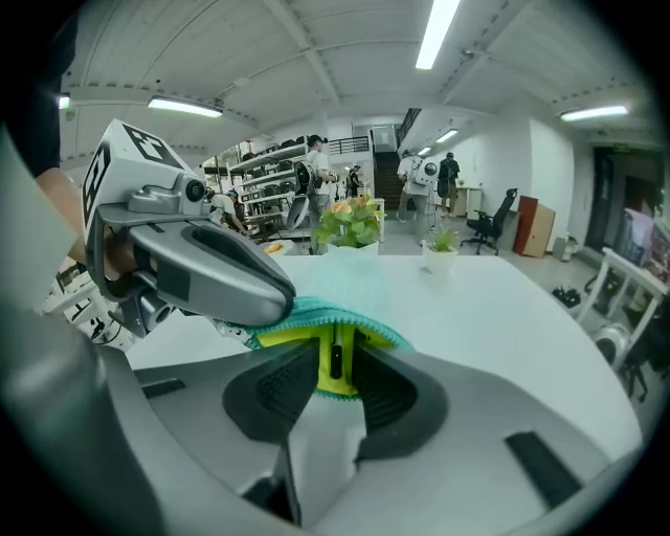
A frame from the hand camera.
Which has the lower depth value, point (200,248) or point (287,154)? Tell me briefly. Point (200,248) is the nearer one.
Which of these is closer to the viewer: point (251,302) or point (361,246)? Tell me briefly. Point (251,302).
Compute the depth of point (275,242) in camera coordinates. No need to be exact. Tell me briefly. 269 centimetres from the camera.
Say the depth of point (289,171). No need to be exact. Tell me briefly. It's roughly 266 centimetres from the lens.
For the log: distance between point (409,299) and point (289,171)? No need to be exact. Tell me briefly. Roughly 322 centimetres in a straight line.
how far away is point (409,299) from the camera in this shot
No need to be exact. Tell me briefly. Point (409,299) sits about 23 centimetres away.
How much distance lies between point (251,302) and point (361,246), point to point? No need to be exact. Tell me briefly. ~20 centimetres
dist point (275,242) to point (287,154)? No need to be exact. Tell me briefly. Best guess: 179 centimetres.
